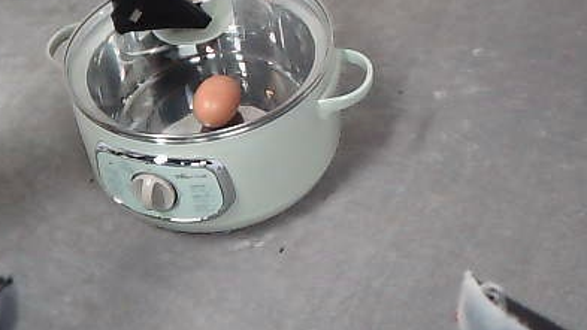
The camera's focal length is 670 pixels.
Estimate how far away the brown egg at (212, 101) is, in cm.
64.1
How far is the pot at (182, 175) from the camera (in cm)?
58.2
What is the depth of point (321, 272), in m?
0.580
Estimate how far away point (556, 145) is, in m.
0.646
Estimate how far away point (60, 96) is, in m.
0.773
